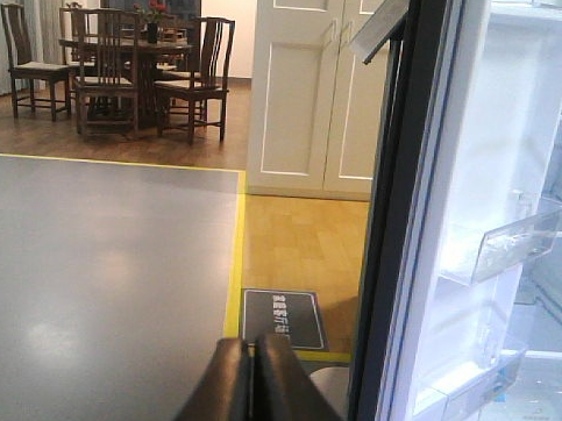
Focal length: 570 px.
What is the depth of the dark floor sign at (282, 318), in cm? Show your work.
True span ≈ 29.3 cm
Edges: (242, 316), (322, 321)
Span in the image = √((322 - 242)² + (321 - 316)²) = 80 px
Depth = focal length × true span / span in the image = 570 × 29.3 / 80 = 208.8 cm
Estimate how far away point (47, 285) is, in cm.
223.7
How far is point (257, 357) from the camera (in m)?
0.11
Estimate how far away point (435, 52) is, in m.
0.74
